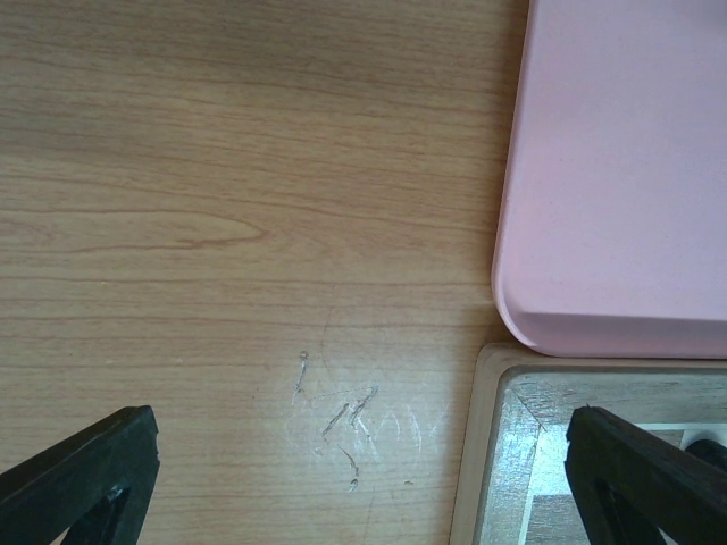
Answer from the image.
Taking depth into account, the table near x=227, y=170 and the point at x=365, y=16 are 7.1 cm apart.
Taking depth into account, the point at x=284, y=421 and the point at x=98, y=285 are 8.9 cm apart.
Taking depth into account, the point at x=586, y=283 and the point at x=22, y=83 are 21.8 cm apart.
Taking depth into account, the point at x=665, y=484 and the point at x=105, y=52 are 18.3 cm apart.
Seen from the camera, the point at x=105, y=52 lies at a depth of 14.4 cm.
The depth of the table near x=227, y=170 is 15.8 cm.
The range from the camera to the point at x=586, y=283 is 18.3 cm.
Behind the point at x=22, y=83, at a greater camera distance, sits the point at x=284, y=421, by 4.1 cm.
